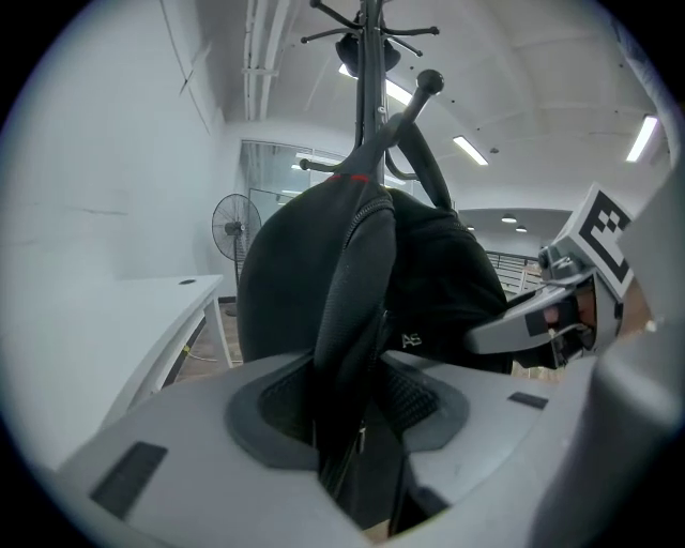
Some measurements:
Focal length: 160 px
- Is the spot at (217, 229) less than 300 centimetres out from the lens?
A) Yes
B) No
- A
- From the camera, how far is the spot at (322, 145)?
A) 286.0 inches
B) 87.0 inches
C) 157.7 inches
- B
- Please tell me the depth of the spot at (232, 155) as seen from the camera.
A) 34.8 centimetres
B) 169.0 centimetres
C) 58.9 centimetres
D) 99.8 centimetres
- B
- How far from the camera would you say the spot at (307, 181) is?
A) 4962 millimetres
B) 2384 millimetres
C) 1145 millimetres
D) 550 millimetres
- B
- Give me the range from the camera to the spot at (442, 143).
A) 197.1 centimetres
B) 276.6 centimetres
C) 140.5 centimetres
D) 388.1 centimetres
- B
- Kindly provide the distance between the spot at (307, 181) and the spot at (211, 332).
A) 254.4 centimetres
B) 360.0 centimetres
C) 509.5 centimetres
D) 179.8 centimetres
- A
